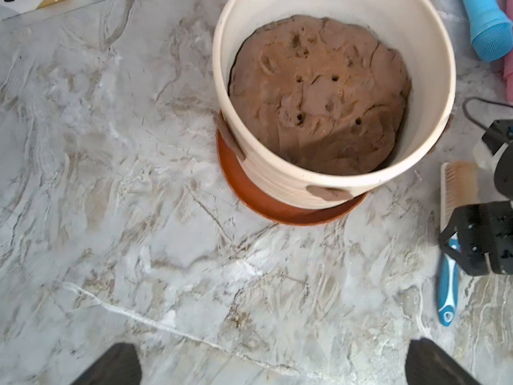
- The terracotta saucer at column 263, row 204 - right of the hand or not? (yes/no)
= no
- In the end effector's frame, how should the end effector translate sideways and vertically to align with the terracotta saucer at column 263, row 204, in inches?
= 0.5 left / 4.5 down
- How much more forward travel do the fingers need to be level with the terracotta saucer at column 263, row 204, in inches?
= 10.7
